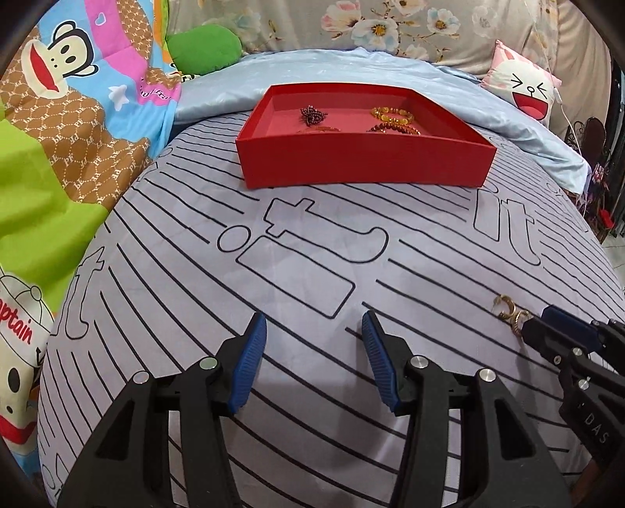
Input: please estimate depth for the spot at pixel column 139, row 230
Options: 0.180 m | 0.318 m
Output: 0.180 m
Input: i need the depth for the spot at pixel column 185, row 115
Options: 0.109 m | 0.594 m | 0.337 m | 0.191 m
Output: 0.337 m
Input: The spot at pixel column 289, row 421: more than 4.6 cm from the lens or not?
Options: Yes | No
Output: Yes
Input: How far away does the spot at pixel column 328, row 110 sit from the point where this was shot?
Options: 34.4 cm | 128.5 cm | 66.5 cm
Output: 34.4 cm
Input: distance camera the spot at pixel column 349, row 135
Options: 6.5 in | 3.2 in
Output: 6.5 in
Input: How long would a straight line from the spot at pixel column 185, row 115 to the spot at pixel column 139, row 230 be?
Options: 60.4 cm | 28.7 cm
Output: 28.7 cm
